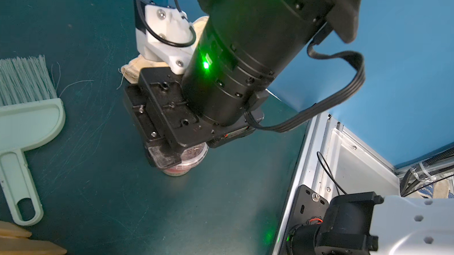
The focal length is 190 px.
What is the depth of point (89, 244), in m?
0.210
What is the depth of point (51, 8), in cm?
28.3
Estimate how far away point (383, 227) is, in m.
0.186
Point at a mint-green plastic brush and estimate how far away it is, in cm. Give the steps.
Position in the image: (18, 108)
Opposite edges: (19, 57), (19, 224)
Span in pixels = 224 - 57 = 167 px
Physical span ≈ 19.3 cm
Depth = focal length * physical span / span in pixels = 190 * 19.3 / 167 = 22.0 cm
